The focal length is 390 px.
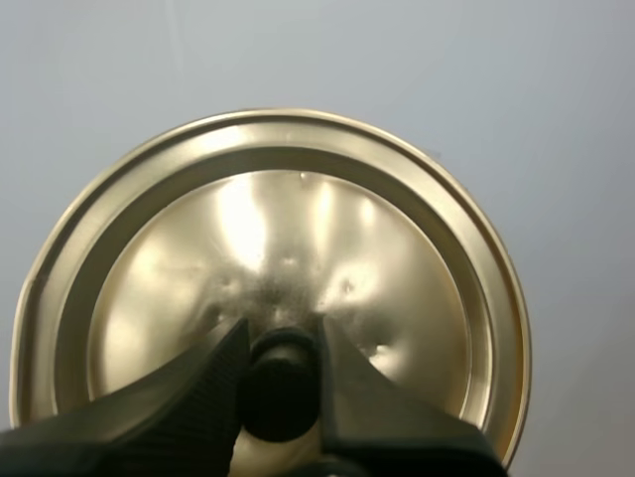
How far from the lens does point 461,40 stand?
26.0 cm

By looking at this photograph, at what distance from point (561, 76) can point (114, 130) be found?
11.79 inches

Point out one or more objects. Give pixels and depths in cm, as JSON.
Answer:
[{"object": "lid knob", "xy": [284, 393], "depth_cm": 9.5}]

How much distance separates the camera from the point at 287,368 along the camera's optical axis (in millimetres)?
95

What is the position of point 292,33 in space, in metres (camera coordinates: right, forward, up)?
(-0.021, 0.253, 0.135)

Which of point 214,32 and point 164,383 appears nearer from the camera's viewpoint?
point 164,383

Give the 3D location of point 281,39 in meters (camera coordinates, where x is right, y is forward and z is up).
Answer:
(-0.028, 0.252, 0.130)

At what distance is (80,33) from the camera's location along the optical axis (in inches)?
9.82

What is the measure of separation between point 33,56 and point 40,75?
1.3 centimetres

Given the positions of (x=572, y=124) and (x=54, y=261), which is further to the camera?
(x=572, y=124)

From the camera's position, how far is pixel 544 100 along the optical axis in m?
0.262

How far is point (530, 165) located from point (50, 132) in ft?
1.027

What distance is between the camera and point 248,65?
250 mm

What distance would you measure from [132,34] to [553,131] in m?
0.288

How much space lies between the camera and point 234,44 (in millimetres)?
252

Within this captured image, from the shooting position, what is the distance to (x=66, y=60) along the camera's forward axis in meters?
0.247

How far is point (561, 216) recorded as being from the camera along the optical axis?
0.833 ft
